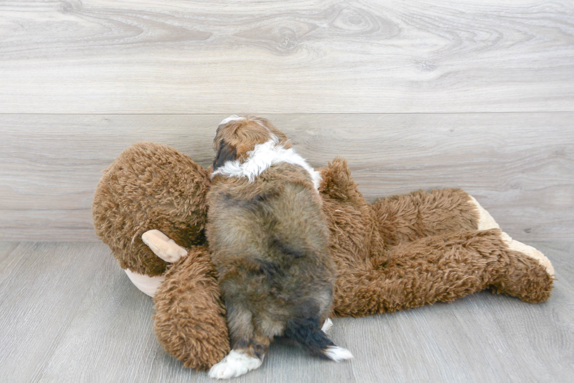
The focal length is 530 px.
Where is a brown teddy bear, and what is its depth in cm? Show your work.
Pixel: (359, 248)
Opposite edges: (99, 234), (549, 262)
Size in the image = sqrt((549 - 99)^2 + (262 - 234)^2) = 451 px
Actual size: about 58.9 cm
Distance from the camera = focal length * actual size / size in the image = 530 * 58.9 / 451 = 69.2 cm
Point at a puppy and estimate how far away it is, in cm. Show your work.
Pixel: (267, 246)
Opposite edges: (253, 117), (262, 361)
Size in the image = sqrt((262 - 253)^2 + (361 - 117)^2) = 244 px
Actual size: about 28.5 cm
Distance from the camera = focal length * actual size / size in the image = 530 * 28.5 / 244 = 61.9 cm
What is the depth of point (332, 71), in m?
0.761
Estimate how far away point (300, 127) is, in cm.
78.4
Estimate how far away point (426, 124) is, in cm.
79.4
